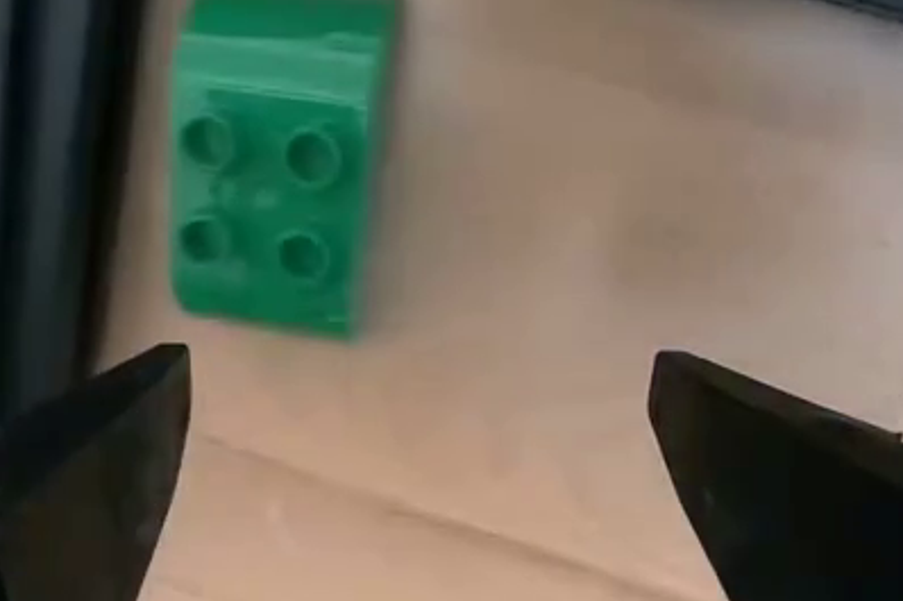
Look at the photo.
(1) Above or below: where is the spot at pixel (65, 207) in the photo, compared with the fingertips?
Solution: The spot at pixel (65, 207) appears above the fingertips in the photo.
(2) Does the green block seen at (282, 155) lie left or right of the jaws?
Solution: With respect to the fingers, the green block seen at (282, 155) is located on the left.
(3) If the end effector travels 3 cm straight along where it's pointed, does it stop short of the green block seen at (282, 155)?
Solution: No
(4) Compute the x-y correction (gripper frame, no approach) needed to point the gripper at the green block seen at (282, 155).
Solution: Aligning the claw with the green block seen at (282, 155) in the gripper's frame takes 2.2 cm left and 3.3 cm up.
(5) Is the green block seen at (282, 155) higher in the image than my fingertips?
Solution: Yes.
